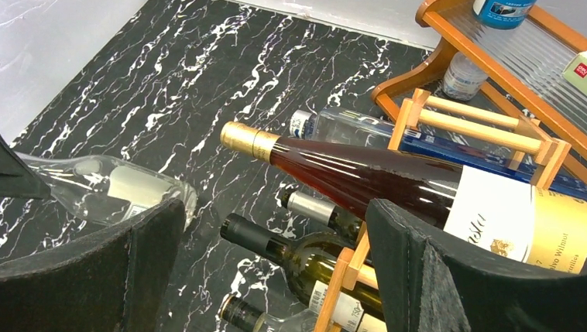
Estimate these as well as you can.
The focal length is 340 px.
Where along the depth axis is the bottle located at <351, 174>, counting from the camera?
around 27.5cm
What is the Euclidean distance between the bottle located at <351, 174> and the rack located at <475, 128>?
around 11.3cm
Which one is closer to the lens, the spot at <224, 133> or the rack located at <475, 128>, in this image?
the rack located at <475, 128>
Going by depth from the camera, is the spot at <444, 9> the nearer one relative to the spot at <365, 107>?
yep
Depth comparison between the spot at <44, 322> and the spot at <485, 214>: which is farther?
the spot at <485, 214>
